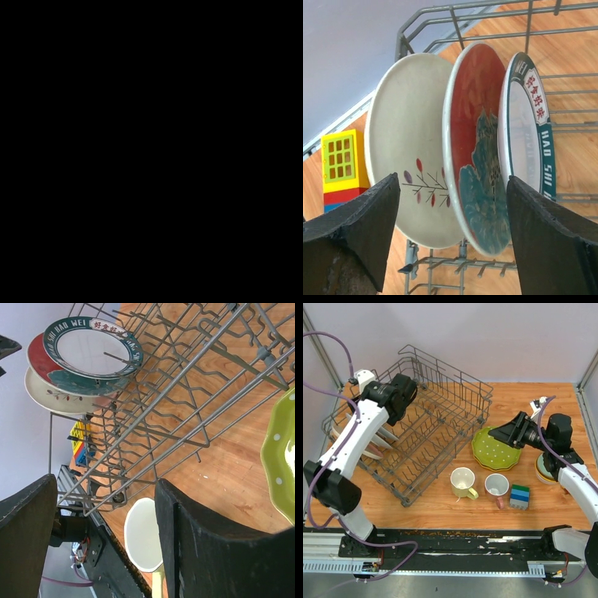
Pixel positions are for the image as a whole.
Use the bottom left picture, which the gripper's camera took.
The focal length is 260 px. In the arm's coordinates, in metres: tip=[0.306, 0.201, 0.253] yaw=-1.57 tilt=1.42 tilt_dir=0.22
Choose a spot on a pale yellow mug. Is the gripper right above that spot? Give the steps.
Pale yellow mug: pixel (143, 533)
Where the gripper would land: (284, 514)
Error right in the image ≈ -0.152 m
Error up in the image ≈ -0.004 m
Image right, in the arm's axes = (cos(yaw), sin(yaw)) = (cos(-1.57), sin(-1.57)) = (0.001, -1.000)
Image up, in the arm's axes = (-sin(yaw), cos(yaw)) = (1.000, 0.001)
Move = error right * image right + error up * image up = -0.152 * (0.001, -1.000) + (-0.004) * (1.000, 0.001) = (-0.004, 0.152) m
Target = tip + move = (0.306, 0.201) + (-0.004, 0.152) = (0.302, 0.353) m
Length of the move = sqrt((-0.004)^2 + 0.152^2) = 0.152 m
Lined up (within 0.02 m)? 0.152 >= 0.02, so no
